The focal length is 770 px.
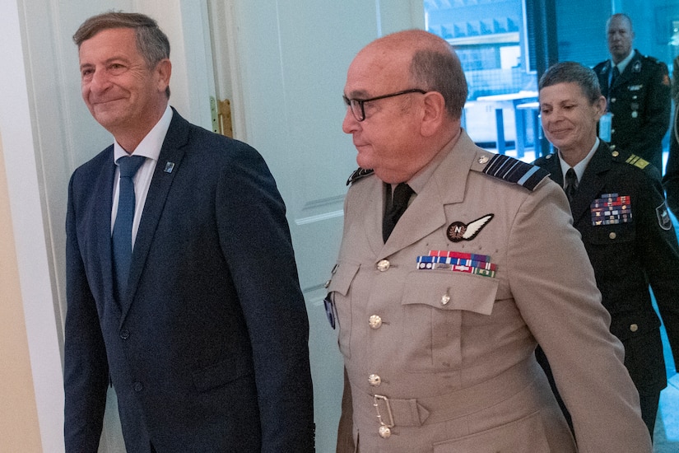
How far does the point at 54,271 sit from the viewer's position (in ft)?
6.44

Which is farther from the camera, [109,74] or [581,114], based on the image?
[581,114]

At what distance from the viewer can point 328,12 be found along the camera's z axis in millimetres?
2510

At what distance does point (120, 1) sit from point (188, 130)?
21.4 inches

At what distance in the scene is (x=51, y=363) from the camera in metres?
2.01

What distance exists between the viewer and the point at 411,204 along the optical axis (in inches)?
58.7

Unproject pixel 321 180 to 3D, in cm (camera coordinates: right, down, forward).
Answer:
(-6, -15, 249)

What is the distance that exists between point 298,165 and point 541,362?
0.94 metres

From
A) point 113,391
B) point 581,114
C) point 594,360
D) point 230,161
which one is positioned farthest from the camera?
point 581,114

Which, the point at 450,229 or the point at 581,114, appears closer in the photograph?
the point at 450,229

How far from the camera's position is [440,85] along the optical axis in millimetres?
1428

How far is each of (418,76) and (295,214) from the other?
3.40ft

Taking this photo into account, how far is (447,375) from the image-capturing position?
4.50 ft

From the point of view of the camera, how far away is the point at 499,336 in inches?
54.8

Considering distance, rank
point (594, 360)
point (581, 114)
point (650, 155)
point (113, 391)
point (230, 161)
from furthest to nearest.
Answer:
point (650, 155), point (581, 114), point (113, 391), point (230, 161), point (594, 360)

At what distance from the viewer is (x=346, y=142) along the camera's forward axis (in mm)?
2578

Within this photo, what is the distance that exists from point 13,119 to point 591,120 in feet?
5.60

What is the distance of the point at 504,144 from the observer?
773 cm

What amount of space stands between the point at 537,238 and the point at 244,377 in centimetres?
71

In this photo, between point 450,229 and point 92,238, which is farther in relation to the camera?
point 92,238

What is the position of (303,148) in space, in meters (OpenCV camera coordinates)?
(-0.11, -0.25, 2.42)

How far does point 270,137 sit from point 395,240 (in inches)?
37.1

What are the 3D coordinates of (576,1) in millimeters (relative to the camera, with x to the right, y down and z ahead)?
(2224, -2112, 7199)
